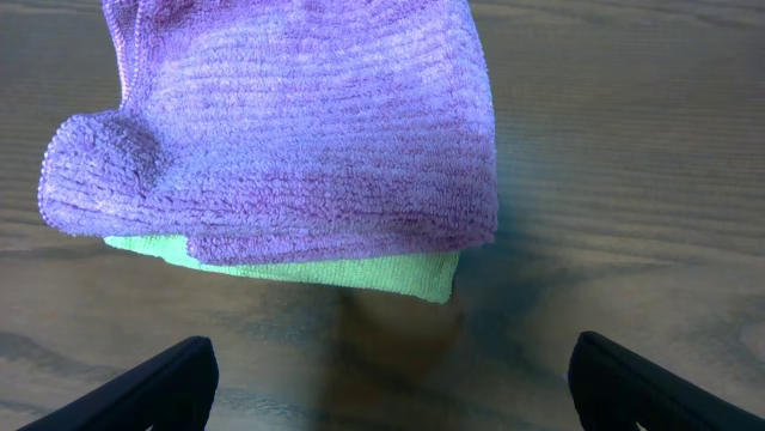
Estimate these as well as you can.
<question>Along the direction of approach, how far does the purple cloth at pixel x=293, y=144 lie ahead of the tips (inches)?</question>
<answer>3.0 inches</answer>
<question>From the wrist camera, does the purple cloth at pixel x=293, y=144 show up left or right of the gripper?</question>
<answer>Left</answer>
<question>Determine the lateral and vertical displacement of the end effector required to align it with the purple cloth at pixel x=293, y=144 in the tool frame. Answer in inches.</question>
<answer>1.4 inches left and 1.2 inches up</answer>
